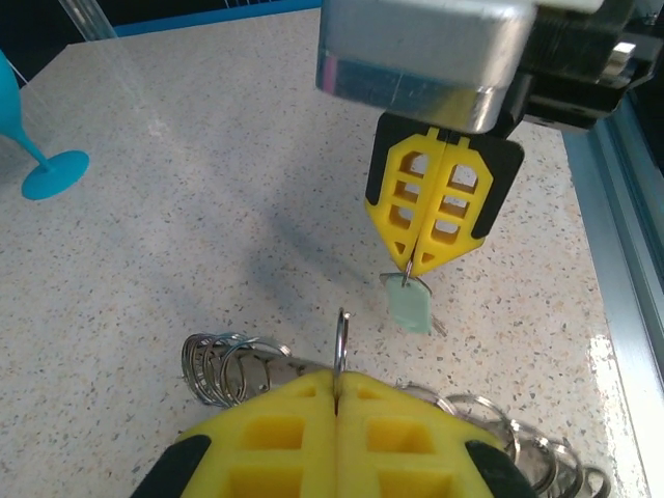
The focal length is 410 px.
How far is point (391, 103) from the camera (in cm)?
8.4
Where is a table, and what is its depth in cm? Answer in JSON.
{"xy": [188, 219], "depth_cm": 34.4}
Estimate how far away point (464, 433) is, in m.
0.07
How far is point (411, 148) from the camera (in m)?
0.15
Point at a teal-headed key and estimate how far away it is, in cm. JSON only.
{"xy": [412, 308], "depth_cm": 19.3}
